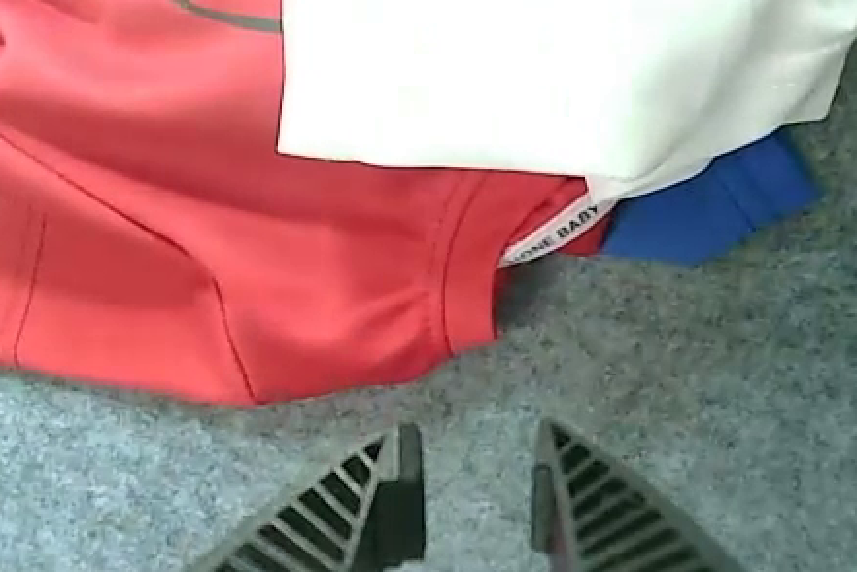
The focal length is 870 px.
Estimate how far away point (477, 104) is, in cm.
16.6
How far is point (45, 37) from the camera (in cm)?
21.3
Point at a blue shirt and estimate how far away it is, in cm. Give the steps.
Position in the image: (710, 205)
Opposite edges: (612, 256), (807, 166)
Size in the image = sqrt((807 - 612)**2 + (256 - 166)**2) = 215 px
Actual size ~ 5.3 cm
Depth = focal length * actual size / size in the image = 870 * 5.3 / 215 = 21.4 cm
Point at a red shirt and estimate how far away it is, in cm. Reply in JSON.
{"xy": [148, 127], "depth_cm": 20.5}
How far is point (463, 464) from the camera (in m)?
0.250
